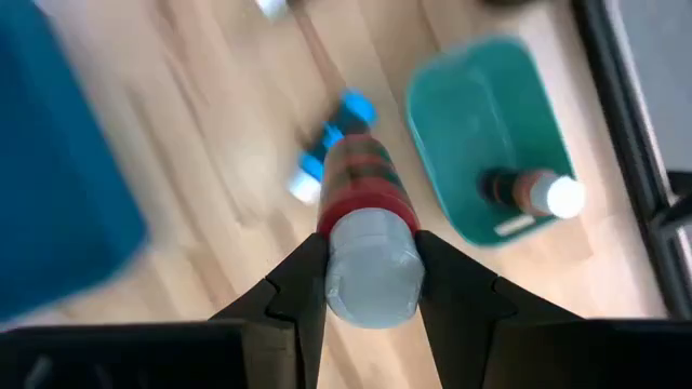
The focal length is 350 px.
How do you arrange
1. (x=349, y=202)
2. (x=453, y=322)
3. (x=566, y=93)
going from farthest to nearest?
1. (x=566, y=93)
2. (x=349, y=202)
3. (x=453, y=322)

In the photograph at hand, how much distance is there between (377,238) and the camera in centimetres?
8.9

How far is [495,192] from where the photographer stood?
0.986 ft

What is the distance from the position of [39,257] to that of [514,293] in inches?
15.65

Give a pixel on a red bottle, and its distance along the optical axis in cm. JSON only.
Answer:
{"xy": [366, 216], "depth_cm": 9.8}

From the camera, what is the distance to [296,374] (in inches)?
2.46

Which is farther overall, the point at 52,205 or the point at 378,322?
the point at 52,205

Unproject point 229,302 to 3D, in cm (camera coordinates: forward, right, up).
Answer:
(33.1, -10.8, -10.4)

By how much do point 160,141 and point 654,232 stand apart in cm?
46.4

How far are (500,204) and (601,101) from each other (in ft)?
0.50

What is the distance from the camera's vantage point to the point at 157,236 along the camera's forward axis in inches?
12.63

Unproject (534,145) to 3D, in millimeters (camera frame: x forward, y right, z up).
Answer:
(302, 165, 41)

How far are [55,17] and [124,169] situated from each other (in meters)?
0.14

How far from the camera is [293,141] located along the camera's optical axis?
1.052ft

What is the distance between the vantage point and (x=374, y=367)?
34.5 centimetres

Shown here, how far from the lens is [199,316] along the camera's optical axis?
13.00 inches

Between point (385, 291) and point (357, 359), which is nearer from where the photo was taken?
point (385, 291)

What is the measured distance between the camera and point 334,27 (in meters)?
0.31
